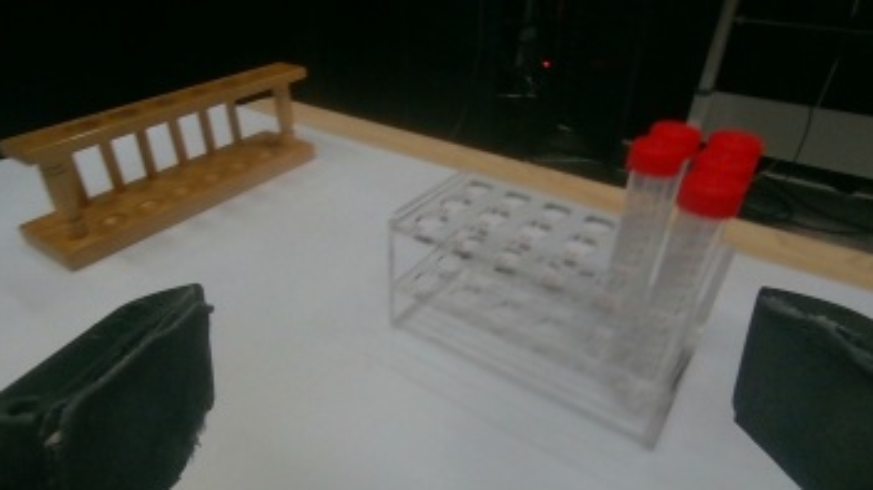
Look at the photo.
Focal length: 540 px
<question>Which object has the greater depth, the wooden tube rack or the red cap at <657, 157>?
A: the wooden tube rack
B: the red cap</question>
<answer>A</answer>
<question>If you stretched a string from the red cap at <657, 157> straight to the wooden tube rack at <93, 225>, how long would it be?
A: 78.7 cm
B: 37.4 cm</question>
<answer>B</answer>
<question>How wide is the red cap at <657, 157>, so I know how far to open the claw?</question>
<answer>2.1 cm</answer>
